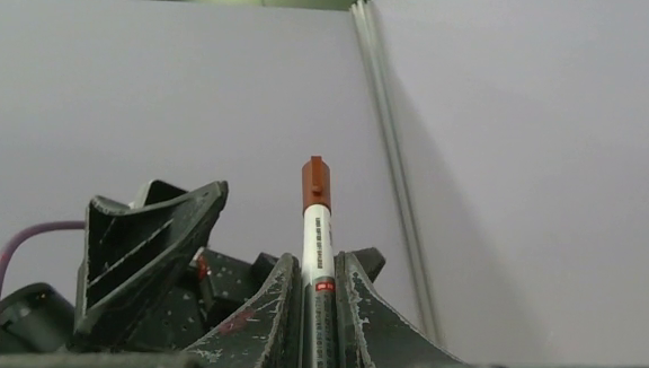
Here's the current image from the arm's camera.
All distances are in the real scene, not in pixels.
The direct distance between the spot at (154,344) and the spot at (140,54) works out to 67 cm.
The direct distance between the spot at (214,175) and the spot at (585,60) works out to 59 cm.
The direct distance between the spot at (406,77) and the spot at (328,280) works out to 90 cm.
